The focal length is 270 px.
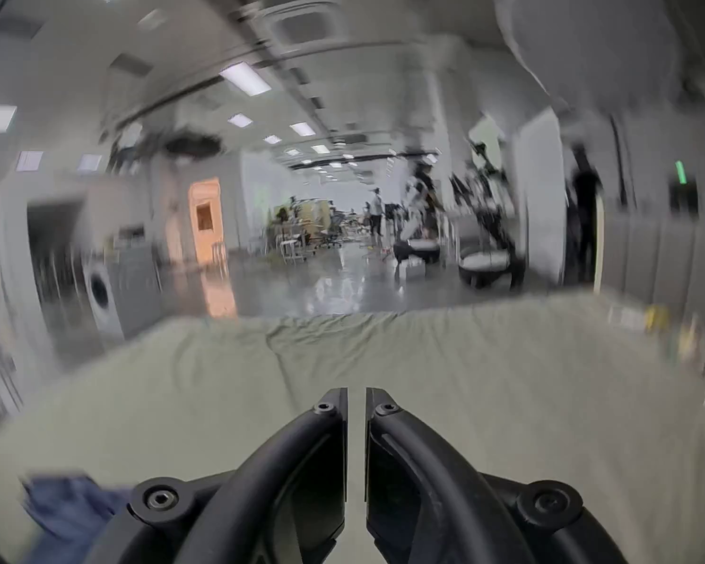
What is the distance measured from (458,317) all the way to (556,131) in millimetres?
2503

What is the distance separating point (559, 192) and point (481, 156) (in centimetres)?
91.0

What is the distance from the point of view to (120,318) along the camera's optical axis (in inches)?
68.46

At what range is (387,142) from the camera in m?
6.654

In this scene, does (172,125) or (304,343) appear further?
(172,125)

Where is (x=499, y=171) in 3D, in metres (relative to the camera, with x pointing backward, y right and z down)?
(-2.214, 1.423, -1.060)

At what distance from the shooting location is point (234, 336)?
83.8 centimetres

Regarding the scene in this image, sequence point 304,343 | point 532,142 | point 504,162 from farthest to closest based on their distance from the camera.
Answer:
1. point 504,162
2. point 532,142
3. point 304,343

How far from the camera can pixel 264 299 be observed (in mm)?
3200

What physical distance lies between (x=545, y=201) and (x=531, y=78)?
5208 millimetres

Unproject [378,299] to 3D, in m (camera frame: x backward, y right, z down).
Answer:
(-2.801, 0.271, 0.179)

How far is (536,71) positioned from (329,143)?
6.771 meters

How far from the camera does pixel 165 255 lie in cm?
616.5

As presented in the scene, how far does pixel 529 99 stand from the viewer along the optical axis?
466.5 centimetres

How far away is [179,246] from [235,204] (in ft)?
6.325

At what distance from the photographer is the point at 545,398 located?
417mm

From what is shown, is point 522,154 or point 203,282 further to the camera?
point 203,282

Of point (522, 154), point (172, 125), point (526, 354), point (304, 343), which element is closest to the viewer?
point (526, 354)

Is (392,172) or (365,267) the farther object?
(392,172)

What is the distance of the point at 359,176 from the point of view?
668.9 cm

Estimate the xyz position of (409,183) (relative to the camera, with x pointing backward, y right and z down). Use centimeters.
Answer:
(-379.8, 84.8, -147.1)

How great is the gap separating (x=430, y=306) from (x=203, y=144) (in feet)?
22.696

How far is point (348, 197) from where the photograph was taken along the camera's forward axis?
22.271 feet
